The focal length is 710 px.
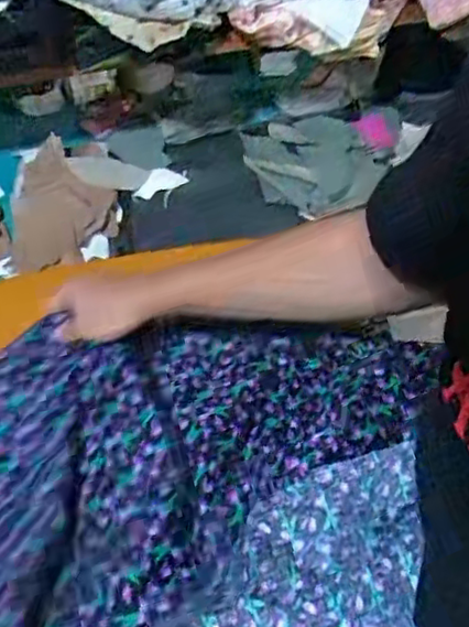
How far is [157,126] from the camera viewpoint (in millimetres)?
985

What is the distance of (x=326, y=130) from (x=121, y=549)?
2.009 ft

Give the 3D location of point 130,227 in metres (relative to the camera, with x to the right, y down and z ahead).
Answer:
(-0.130, -0.108, 0.901)

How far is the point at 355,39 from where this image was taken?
704mm

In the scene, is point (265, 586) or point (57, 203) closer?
point (265, 586)

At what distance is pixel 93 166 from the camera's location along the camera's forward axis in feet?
3.041

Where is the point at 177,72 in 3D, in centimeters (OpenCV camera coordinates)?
(-7.9, -33.8, 100.2)

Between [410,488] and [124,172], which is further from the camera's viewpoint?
[124,172]

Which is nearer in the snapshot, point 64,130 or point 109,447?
point 109,447

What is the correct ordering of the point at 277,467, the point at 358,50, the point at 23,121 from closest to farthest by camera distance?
the point at 277,467
the point at 358,50
the point at 23,121

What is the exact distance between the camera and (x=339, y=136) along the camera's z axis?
37.04 inches

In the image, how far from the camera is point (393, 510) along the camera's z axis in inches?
19.57

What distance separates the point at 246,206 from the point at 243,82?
0.226 meters

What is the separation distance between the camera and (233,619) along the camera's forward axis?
45.3cm

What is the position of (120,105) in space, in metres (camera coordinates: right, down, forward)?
(-0.159, -0.292, 1.006)

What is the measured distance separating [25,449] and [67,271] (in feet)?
0.737

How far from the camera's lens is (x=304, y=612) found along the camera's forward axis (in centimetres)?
45.1

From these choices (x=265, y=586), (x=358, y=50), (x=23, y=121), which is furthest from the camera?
(x=23, y=121)

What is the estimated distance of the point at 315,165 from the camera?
0.911 meters

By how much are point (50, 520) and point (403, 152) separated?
0.637 m

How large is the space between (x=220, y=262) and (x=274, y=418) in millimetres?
166

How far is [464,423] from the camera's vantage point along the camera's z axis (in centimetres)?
28.0

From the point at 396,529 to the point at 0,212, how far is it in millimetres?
663
